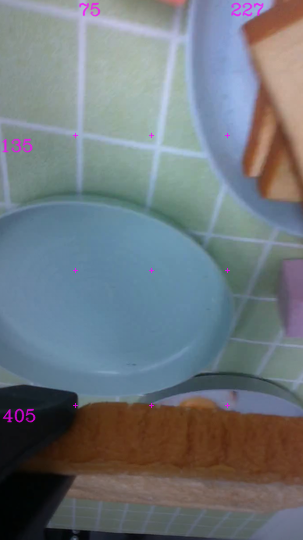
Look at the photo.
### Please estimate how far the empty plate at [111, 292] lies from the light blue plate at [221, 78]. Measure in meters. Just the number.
0.143

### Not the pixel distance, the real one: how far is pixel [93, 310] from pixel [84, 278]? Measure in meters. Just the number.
0.031

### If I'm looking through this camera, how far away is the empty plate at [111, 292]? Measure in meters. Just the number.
0.261

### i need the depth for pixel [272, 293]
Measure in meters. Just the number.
0.266

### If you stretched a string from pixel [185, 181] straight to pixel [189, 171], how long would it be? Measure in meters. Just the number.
0.005

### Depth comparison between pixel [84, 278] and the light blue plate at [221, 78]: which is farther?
pixel [84, 278]

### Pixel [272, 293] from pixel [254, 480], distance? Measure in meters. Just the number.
0.173

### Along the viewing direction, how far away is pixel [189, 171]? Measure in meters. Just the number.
0.203

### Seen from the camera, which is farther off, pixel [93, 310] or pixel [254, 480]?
pixel [93, 310]

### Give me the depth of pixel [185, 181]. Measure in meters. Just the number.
0.206

